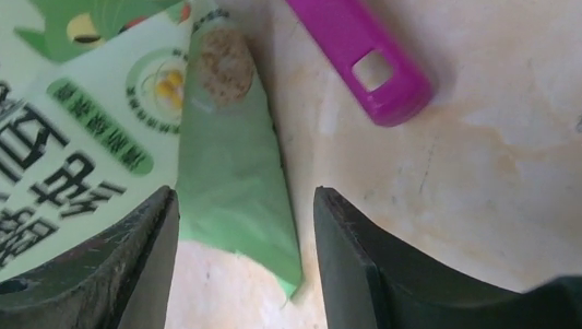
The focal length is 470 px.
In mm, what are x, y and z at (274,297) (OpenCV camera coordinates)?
(-9, 69, 253)

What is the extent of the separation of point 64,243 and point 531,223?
0.15 m

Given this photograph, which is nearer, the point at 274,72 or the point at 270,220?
the point at 270,220

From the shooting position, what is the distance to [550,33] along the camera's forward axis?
13.3cm

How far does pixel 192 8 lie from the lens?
0.22m

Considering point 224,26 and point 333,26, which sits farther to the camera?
point 224,26

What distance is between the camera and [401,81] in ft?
0.51

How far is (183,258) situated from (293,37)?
0.20 m

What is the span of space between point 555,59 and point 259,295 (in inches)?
7.50

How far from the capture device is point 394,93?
155mm

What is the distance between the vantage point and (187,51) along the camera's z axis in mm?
208

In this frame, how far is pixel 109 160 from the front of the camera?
0.18 meters

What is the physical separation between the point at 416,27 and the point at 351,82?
34 mm

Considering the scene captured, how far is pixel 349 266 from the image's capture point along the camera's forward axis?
0.10 m

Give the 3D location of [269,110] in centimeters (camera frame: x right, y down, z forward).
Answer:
(-1.2, -2.9, 25.6)

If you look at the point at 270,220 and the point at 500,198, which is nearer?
the point at 500,198

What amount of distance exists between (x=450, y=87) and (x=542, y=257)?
0.193 ft

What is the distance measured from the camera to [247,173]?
0.754 feet

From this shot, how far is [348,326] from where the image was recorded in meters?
0.10

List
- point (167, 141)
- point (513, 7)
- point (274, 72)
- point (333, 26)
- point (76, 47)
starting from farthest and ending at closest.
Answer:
point (274, 72)
point (76, 47)
point (167, 141)
point (333, 26)
point (513, 7)

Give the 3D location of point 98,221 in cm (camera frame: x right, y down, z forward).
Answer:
(-7.3, 2.1, 17.5)

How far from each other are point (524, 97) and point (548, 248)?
0.04 meters

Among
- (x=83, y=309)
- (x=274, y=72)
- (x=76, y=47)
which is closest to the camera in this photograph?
(x=83, y=309)
